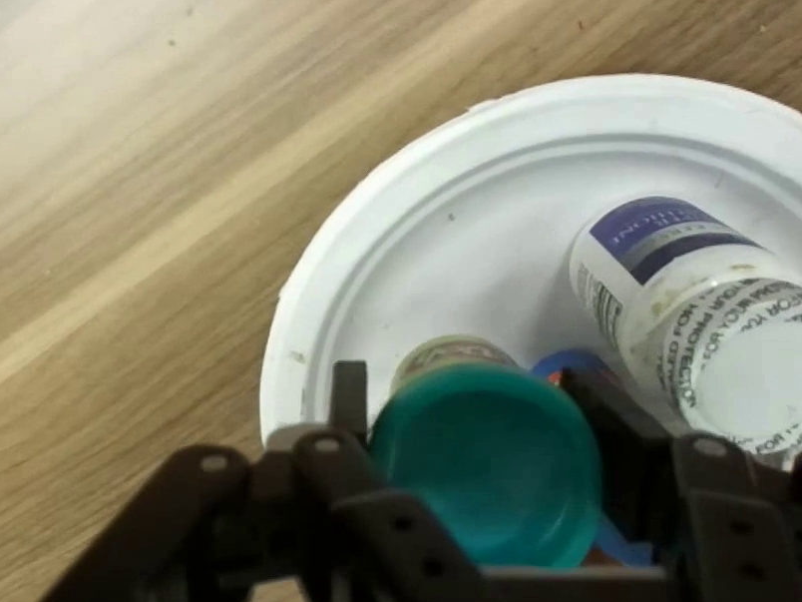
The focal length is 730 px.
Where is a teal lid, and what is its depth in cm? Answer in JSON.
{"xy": [491, 471], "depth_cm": 15.4}
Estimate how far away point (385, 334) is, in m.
0.252
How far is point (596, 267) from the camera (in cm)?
21.5
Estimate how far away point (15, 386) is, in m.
0.266
